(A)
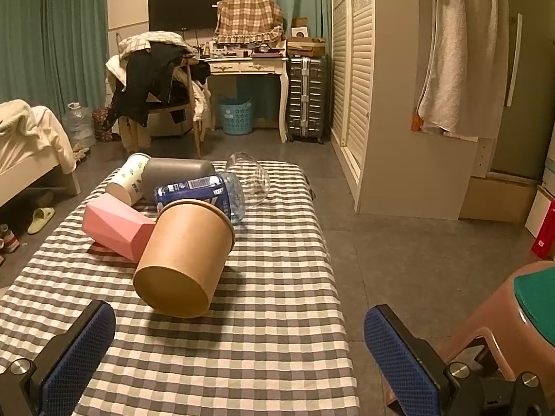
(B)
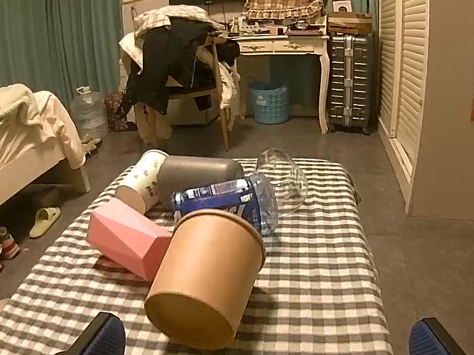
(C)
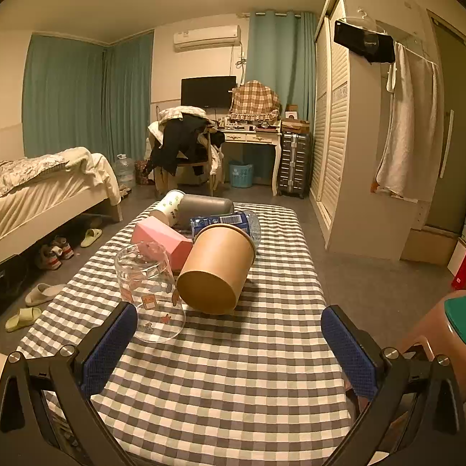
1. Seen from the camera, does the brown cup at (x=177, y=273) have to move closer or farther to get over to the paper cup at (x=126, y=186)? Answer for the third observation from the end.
Farther
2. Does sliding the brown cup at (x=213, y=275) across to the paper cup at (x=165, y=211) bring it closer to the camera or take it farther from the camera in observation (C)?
Farther
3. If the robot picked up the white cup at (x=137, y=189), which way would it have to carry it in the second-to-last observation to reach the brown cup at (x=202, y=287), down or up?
Down
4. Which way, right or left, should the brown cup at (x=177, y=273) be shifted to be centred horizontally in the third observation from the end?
Right
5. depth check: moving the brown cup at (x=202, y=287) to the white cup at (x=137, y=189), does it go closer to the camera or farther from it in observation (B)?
Farther
